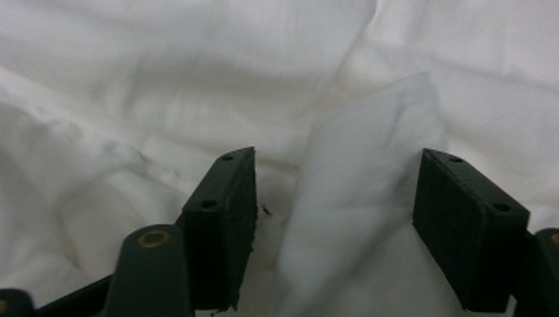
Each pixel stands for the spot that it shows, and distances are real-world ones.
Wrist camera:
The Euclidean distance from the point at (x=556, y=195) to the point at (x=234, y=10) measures 147 millimetres.
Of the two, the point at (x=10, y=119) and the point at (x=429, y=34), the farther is the point at (x=429, y=34).
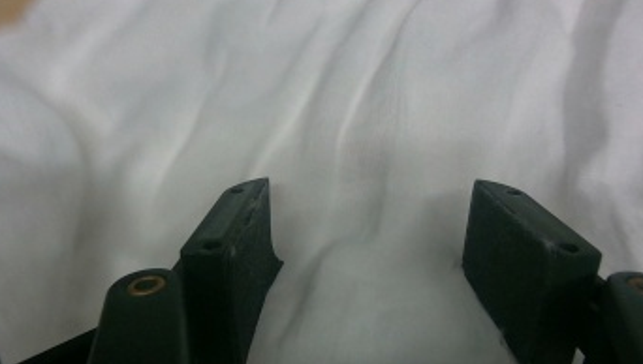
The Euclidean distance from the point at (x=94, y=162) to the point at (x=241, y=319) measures 107 millimetres.
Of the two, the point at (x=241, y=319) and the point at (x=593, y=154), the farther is the point at (x=593, y=154).
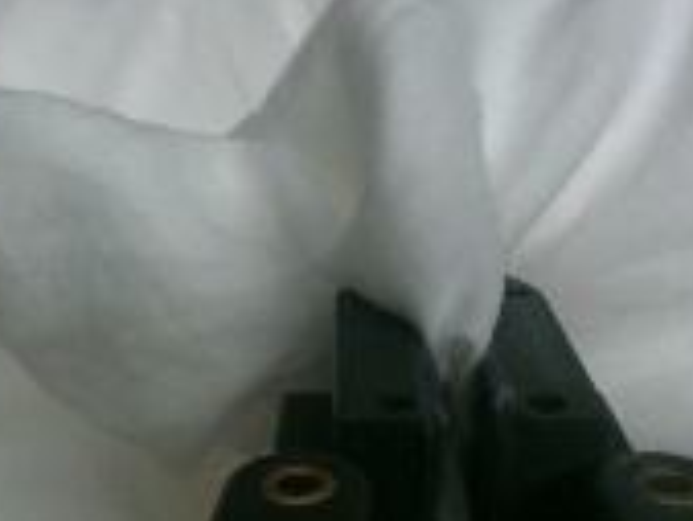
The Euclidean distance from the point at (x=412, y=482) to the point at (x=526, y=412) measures 12 millimetres.
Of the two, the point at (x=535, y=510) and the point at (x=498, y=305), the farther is the point at (x=498, y=305).
